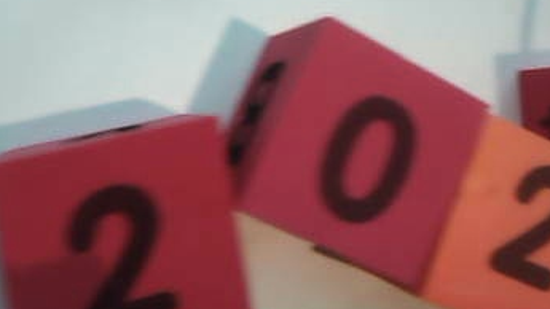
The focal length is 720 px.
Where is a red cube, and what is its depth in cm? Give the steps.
Position in the image: (118, 246)
Edges: (3, 277), (232, 229)
Size in the image = √((232 - 3)² + (277 - 229)²) = 234 px
Real size ≈ 4.9 cm
Distance from the camera = focal length × real size / size in the image = 720 × 4.9 / 234 = 15.1 cm
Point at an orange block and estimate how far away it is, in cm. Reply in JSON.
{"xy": [539, 215], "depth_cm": 18.8}
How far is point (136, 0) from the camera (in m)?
0.208
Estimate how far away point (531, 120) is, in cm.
24.1
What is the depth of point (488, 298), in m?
0.182
